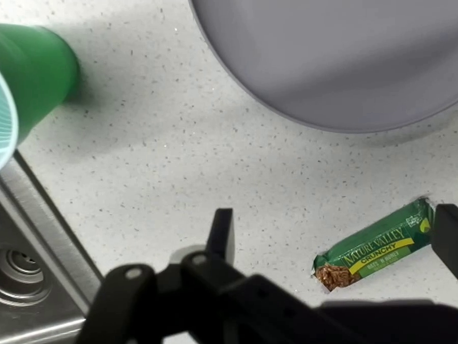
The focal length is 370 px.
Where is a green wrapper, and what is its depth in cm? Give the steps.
Pixel: (375, 246)
Endpoints: (366, 227), (387, 266)
Size in the image = sqrt((387 - 366)^2 + (266 - 227)^2) = 44 px
Physical size ≈ 4.2 cm
Distance from the camera = focal length * physical size / size in the image = 370 * 4.2 / 44 = 35.3 cm
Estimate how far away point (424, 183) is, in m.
0.346
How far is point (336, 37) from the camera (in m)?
0.285
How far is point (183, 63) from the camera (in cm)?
29.5
